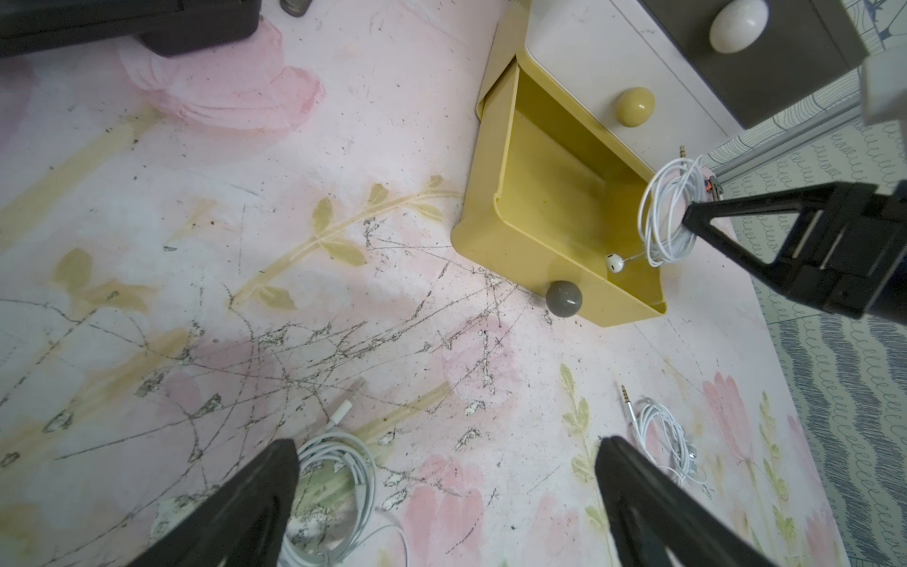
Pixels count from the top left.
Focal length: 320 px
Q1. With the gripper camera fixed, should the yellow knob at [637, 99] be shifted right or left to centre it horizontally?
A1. left

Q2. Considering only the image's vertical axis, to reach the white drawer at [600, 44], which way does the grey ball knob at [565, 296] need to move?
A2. up

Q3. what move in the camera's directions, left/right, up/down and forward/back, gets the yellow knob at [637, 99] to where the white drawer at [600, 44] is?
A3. 1.4 in to the left, then 1.3 in up, then 0.5 in back

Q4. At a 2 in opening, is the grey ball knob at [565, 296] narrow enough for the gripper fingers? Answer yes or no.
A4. yes

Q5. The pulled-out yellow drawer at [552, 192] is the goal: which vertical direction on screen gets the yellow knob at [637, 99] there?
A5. down

